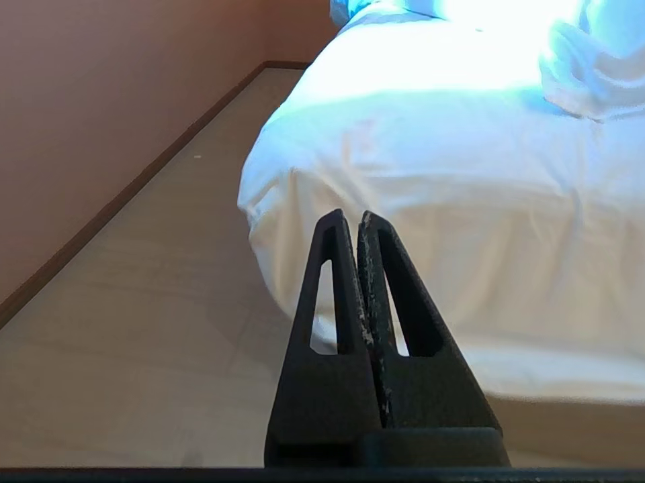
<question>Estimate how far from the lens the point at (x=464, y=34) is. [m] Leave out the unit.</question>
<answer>0.815</answer>
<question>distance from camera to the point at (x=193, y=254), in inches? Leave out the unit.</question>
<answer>47.6</answer>
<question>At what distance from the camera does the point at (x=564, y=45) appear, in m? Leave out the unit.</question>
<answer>0.514</answer>
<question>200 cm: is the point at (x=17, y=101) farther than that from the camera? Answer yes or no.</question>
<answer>no</answer>
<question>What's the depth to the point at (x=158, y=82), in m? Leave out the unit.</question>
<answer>1.544</answer>
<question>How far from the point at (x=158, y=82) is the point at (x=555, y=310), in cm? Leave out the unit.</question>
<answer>149.5</answer>
